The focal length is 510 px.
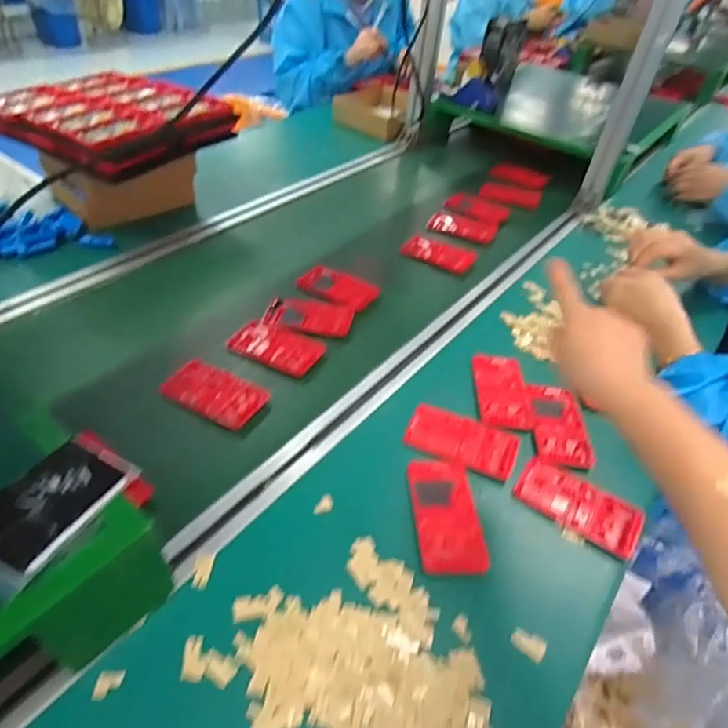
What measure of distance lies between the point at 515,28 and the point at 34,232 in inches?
46.13

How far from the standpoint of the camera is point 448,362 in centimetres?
66.7

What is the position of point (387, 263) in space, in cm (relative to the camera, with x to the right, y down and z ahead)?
(3.8, -16.6, 83.0)

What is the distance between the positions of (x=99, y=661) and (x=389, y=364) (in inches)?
16.57

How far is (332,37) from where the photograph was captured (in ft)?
4.543

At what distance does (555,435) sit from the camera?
1.932 feet

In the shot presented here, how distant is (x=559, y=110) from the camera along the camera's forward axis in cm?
210.6

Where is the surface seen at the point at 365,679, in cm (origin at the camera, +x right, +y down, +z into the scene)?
(0.2, 24.7, 39.5)

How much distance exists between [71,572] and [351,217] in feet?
2.463

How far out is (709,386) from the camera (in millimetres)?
568

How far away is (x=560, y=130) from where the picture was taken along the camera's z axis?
214.8cm

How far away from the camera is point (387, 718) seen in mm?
379

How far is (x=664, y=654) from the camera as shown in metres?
0.641

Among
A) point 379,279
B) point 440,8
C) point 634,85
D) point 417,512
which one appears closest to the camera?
point 417,512

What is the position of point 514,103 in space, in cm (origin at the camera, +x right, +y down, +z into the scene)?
(65.3, -113.0, 219.3)

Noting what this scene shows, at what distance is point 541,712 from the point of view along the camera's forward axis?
0.393 meters

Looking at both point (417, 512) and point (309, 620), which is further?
point (417, 512)

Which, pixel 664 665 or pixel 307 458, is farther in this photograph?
pixel 664 665

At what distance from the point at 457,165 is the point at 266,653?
45.29 inches

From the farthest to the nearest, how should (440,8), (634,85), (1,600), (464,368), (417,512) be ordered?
(440,8)
(634,85)
(464,368)
(417,512)
(1,600)

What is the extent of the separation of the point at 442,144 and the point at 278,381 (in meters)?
0.927

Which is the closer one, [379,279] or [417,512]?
[417,512]

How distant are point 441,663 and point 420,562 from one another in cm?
8.3
